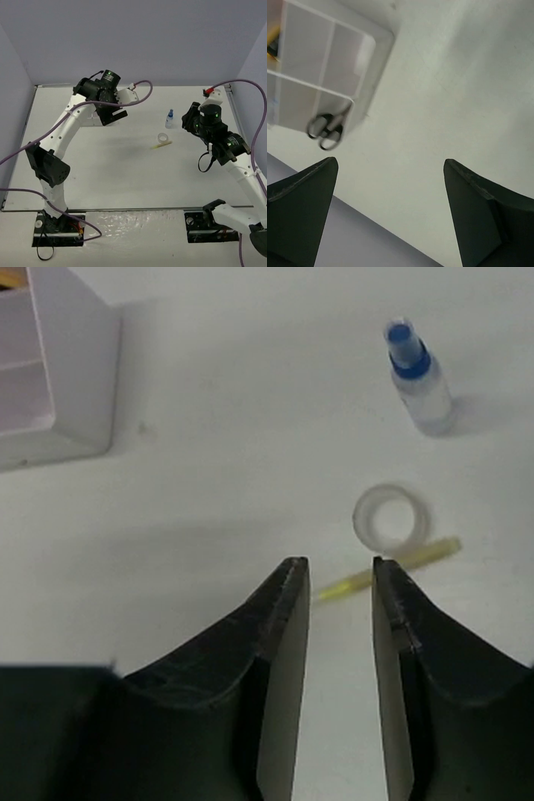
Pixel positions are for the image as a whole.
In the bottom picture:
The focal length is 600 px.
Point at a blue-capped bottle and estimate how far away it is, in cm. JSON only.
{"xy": [418, 381], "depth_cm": 36.0}
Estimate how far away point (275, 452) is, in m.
0.48
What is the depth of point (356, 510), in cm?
44.6
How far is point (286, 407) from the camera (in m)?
0.49
